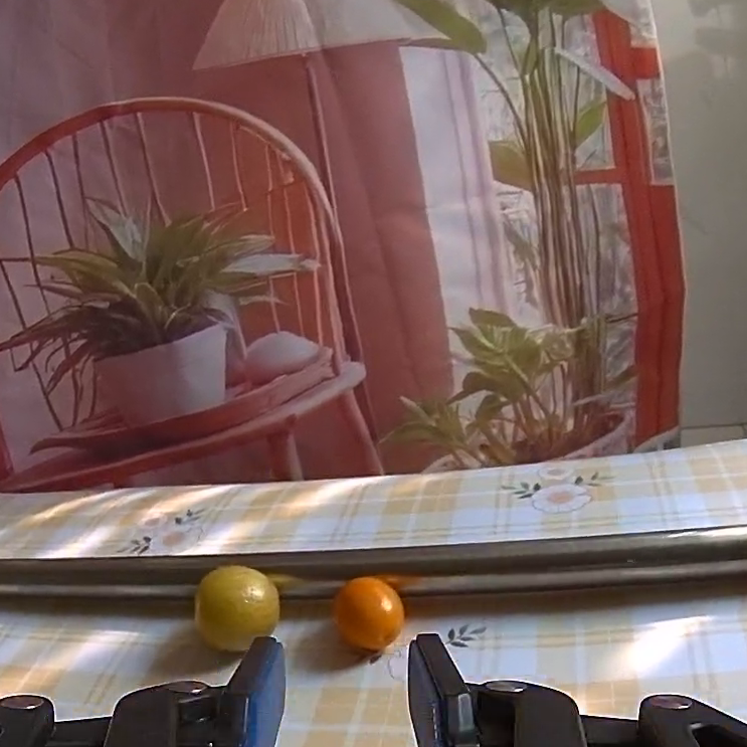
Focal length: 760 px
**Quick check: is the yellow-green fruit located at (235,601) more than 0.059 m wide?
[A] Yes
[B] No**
B

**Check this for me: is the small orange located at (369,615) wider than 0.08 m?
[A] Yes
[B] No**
B

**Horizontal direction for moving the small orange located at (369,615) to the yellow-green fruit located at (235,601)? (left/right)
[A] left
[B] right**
A

